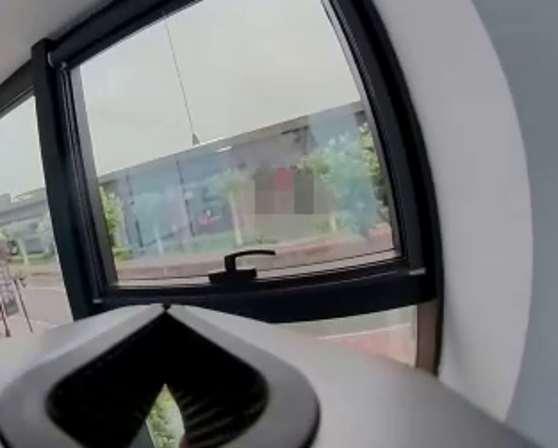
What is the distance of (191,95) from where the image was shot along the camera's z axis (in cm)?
60.1

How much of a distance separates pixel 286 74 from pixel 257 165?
0.224m

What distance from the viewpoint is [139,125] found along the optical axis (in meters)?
0.621

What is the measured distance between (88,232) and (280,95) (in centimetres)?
63.7

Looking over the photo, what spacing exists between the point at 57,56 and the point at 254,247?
824 millimetres

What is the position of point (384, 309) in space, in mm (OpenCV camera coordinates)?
(226, 179, 602)

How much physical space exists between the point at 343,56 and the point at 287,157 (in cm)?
26.7

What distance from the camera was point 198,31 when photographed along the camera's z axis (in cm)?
56.3

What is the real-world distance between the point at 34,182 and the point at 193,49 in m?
0.731

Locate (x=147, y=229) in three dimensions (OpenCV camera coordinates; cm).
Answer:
(-35.4, 2.4, 68.0)

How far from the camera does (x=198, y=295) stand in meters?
0.631

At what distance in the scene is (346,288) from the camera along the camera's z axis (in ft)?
1.950

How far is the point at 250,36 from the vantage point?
1.857 feet

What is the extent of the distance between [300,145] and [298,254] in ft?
0.820

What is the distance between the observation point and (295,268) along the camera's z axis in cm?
66.0

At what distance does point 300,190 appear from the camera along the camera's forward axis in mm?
639

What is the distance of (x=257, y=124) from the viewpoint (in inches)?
24.09

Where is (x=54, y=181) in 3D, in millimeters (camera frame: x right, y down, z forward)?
(-619, -103, 568)
